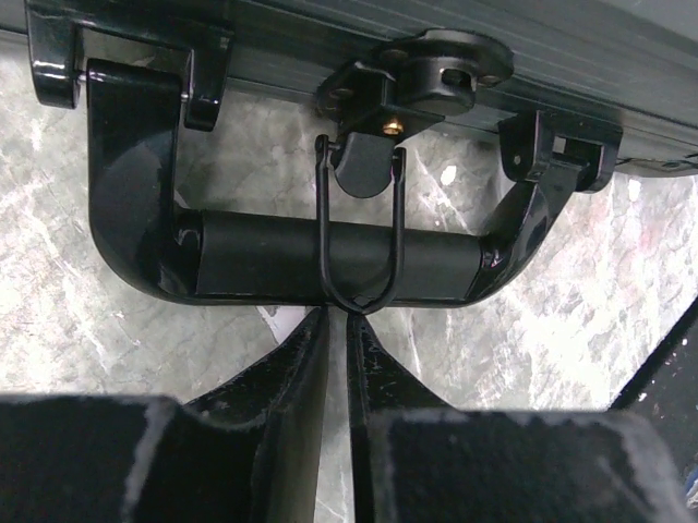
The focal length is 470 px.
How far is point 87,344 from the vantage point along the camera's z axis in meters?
0.127

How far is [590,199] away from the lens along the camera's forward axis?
0.677ft

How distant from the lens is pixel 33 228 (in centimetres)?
12.2

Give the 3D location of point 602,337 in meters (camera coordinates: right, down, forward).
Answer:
(0.115, 0.034, 0.211)

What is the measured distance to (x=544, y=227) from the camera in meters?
0.154

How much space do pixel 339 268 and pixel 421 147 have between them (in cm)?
6.3

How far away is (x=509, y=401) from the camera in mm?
189

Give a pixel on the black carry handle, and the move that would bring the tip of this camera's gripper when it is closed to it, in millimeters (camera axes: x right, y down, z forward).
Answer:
(223, 256), offset (-28, -20, -29)

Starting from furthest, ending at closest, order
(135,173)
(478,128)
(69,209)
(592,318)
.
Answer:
(592,318), (478,128), (69,209), (135,173)

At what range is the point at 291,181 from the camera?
0.150 meters

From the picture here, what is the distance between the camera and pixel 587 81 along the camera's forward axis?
0.360 feet

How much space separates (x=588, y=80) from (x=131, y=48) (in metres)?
0.102

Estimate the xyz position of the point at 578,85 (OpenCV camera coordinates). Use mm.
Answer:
(55, -42, 112)

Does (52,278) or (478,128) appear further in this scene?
(478,128)

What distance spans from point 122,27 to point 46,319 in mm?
77

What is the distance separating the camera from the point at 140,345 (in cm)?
13.3

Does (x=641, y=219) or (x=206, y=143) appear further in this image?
(x=641, y=219)

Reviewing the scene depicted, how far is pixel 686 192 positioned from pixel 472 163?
0.452 feet
